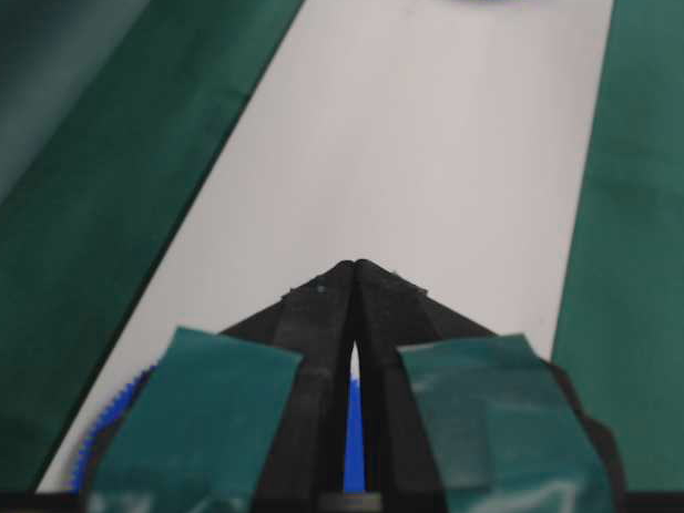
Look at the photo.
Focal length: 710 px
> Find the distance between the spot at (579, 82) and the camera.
Roughly 17.1 in
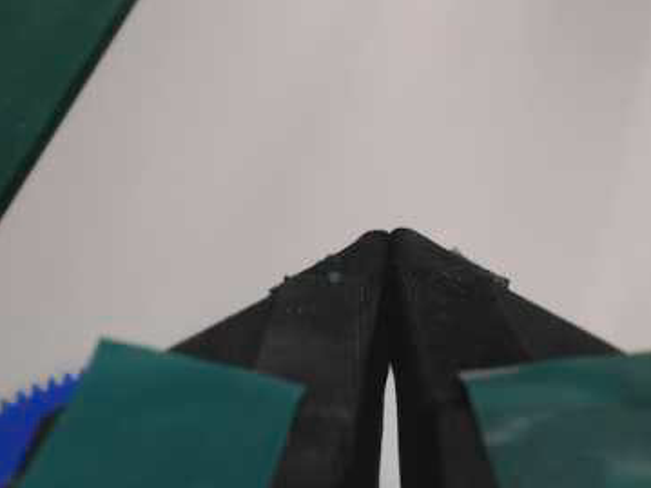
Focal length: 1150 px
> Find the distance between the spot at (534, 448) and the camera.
Roughly 3.2 in
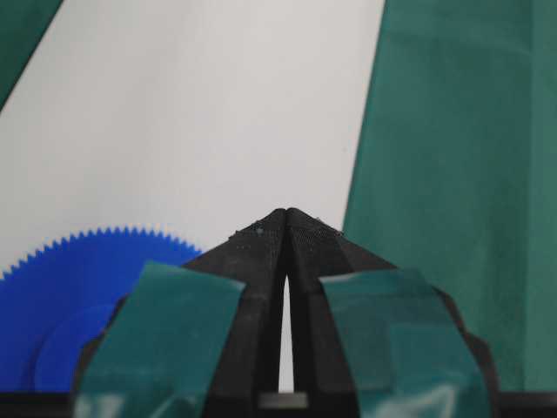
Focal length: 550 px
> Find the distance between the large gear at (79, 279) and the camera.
Roughly 10.8 in
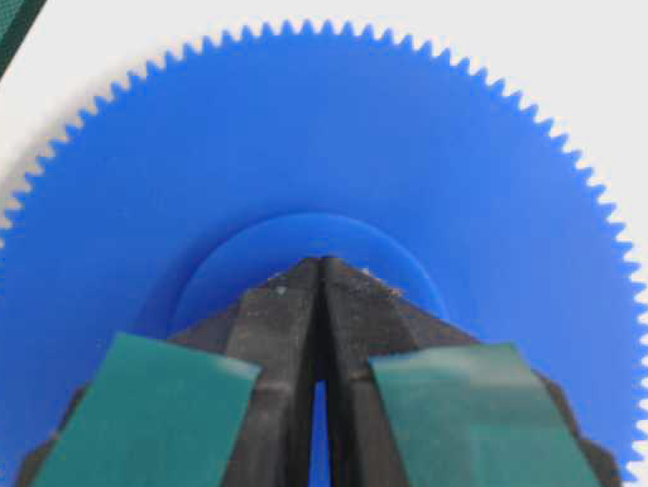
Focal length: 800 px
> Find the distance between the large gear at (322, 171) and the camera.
Roughly 5.6 in
